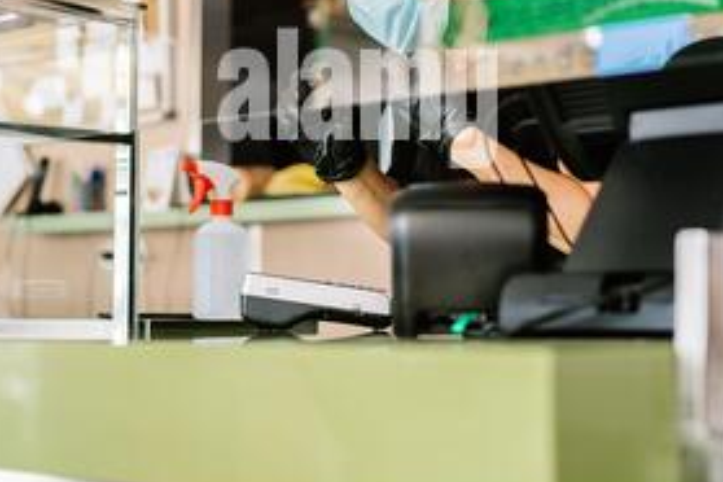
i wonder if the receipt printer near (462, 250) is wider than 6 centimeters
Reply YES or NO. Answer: YES
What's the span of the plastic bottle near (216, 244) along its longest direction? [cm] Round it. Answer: About 23 centimeters
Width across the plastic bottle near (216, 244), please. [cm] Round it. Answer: About 8 centimeters
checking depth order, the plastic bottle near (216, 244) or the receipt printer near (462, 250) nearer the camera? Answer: The receipt printer
